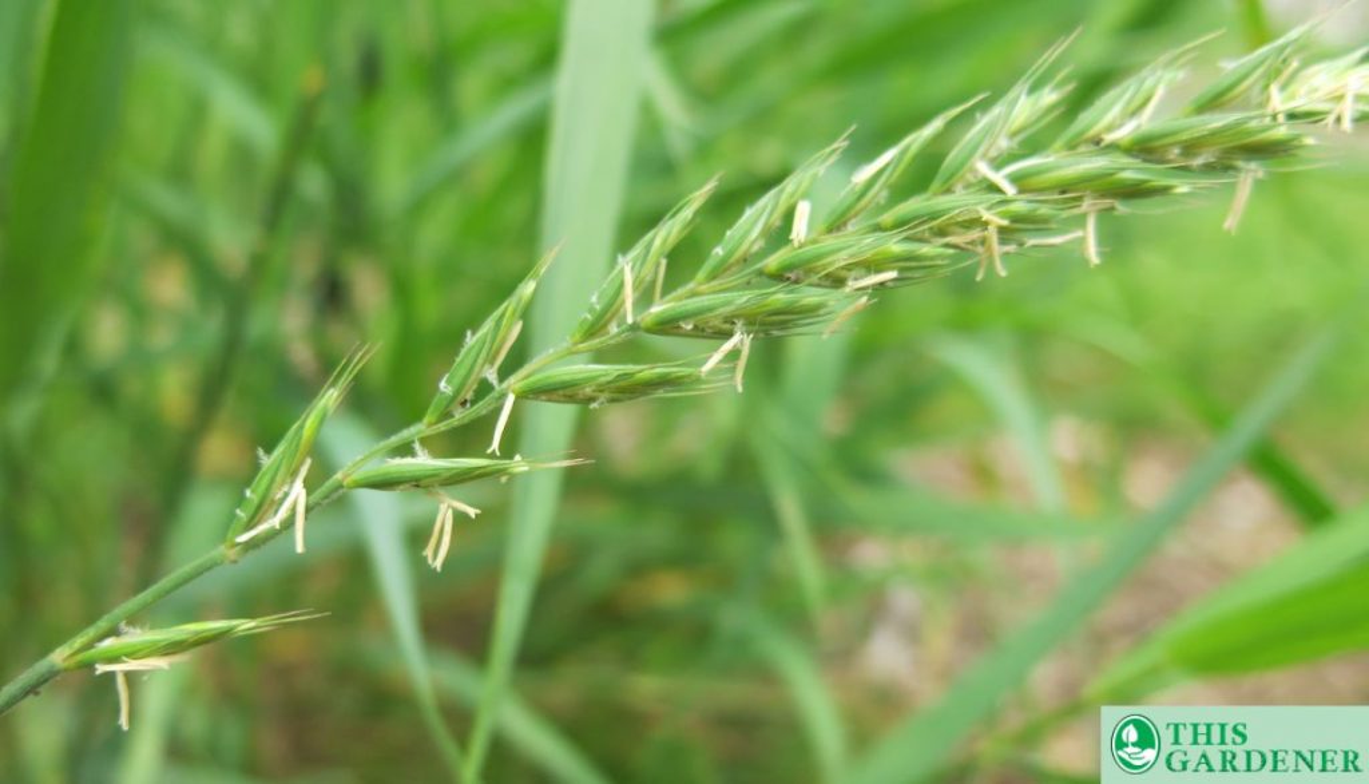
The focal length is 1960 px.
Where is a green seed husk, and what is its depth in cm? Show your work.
Position in the image: (178, 637)
Edge pixels: (63, 662), (324, 613)
Span in pixels = √((324 − 63)² + (662 − 613)²) = 266 px
Real span ≈ 1.5 cm
Depth = focal length × real span ÷ span in pixels = 1960 × 1.5 ÷ 266 = 11.1 cm
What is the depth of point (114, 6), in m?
0.143
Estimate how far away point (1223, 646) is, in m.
0.154
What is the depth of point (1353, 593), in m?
0.143
